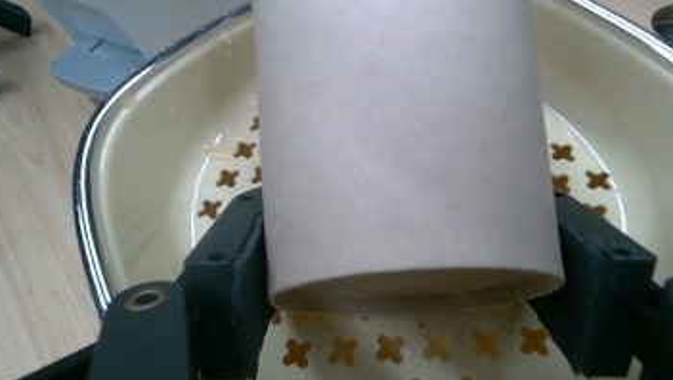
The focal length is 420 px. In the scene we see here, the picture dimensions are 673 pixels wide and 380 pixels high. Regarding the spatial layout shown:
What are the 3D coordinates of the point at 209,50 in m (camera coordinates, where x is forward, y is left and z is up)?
(0.128, 0.038, 0.042)

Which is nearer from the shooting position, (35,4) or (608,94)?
(608,94)

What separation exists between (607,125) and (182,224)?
4.82 inches

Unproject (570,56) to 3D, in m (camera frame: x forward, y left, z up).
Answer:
(0.117, -0.069, 0.039)

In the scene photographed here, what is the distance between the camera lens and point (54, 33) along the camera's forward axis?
0.359 m

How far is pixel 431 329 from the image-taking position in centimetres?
8.5

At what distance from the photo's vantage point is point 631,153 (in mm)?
106

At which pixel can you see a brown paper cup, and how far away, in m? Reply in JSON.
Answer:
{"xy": [396, 126], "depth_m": 0.064}

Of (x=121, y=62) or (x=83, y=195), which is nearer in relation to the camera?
(x=83, y=195)

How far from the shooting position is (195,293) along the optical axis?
69 mm

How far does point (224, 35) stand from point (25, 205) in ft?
0.725

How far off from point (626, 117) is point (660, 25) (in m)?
0.256

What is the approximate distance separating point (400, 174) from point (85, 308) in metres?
0.229

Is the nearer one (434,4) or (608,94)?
(434,4)

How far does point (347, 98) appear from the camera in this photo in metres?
0.067

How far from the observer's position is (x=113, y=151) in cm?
11.0

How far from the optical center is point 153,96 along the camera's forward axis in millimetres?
120

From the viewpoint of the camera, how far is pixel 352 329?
3.42 inches
